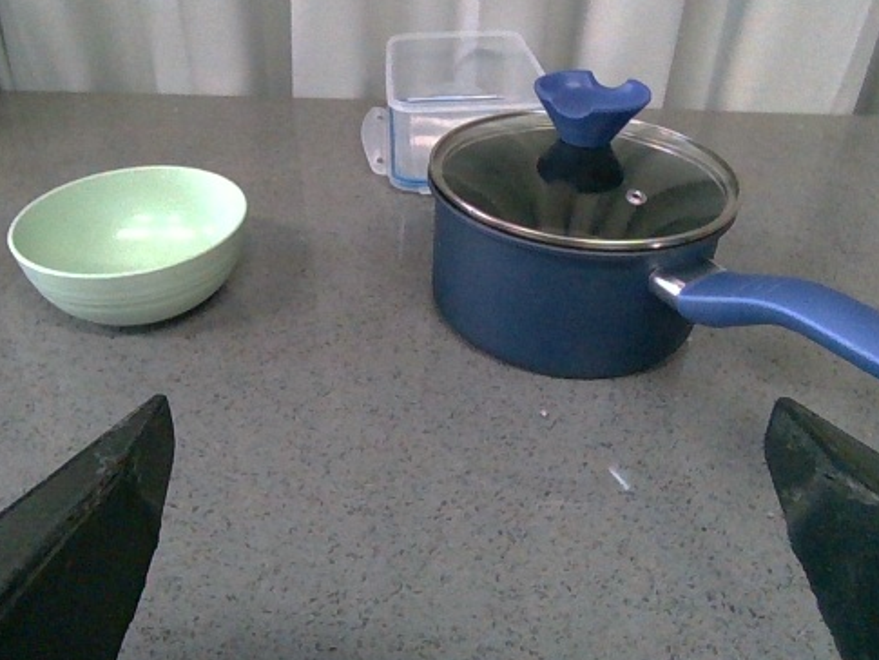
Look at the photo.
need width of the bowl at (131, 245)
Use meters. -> 0.124 meters.
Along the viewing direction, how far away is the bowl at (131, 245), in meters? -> 0.485 meters.
